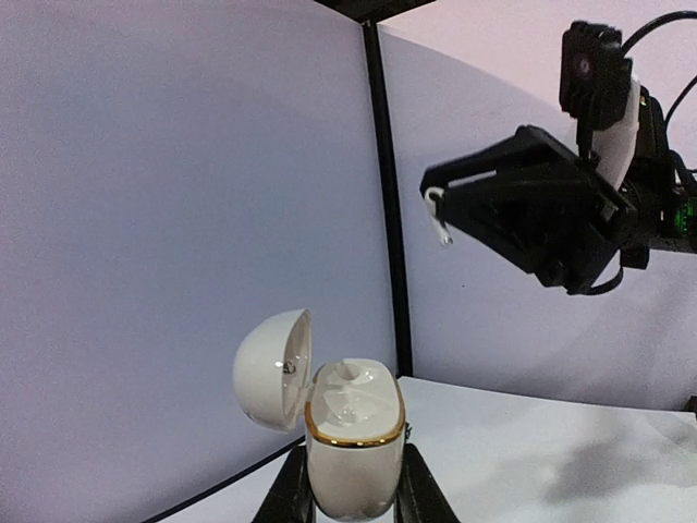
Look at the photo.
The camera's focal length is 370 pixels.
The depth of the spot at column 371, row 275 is 87 centimetres.
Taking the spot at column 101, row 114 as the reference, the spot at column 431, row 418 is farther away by 27 centimetres.
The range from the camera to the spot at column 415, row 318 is 93 centimetres.
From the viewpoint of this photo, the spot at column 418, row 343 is 94 centimetres away.
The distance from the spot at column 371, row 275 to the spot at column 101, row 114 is 65 centimetres.
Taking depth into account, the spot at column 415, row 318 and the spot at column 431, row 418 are 30 centimetres apart.
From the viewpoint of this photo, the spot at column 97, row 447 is 41 centimetres away.
